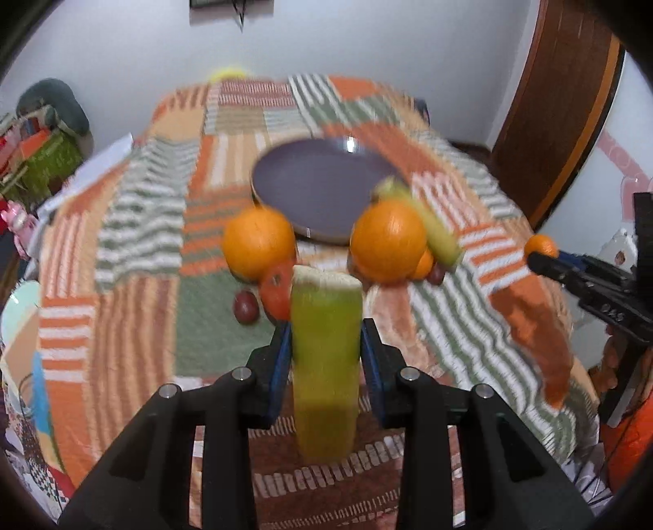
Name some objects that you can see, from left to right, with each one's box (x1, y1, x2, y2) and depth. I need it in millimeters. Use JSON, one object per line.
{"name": "dark red grape", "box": [233, 290, 260, 325], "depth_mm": 182}
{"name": "dark gray plate", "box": [252, 137, 399, 244], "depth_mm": 296}
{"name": "red tomato", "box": [259, 261, 294, 320], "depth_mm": 172}
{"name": "pale green vegetable", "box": [291, 265, 363, 464], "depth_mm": 101}
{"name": "pale green vegetable", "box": [373, 177, 464, 269], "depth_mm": 228}
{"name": "dark red grape", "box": [426, 263, 446, 286], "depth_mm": 227}

